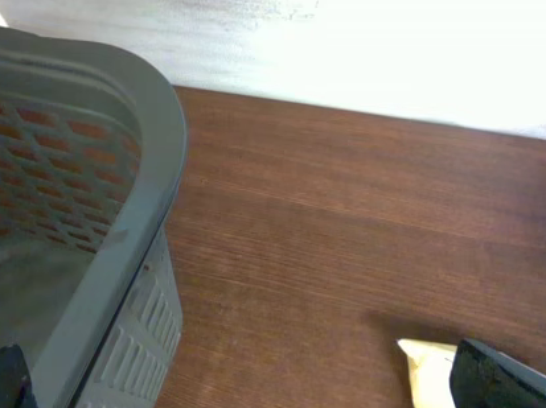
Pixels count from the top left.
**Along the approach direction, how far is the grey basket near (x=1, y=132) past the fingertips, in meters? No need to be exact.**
0.21 m.

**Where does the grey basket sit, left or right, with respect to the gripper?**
Left.

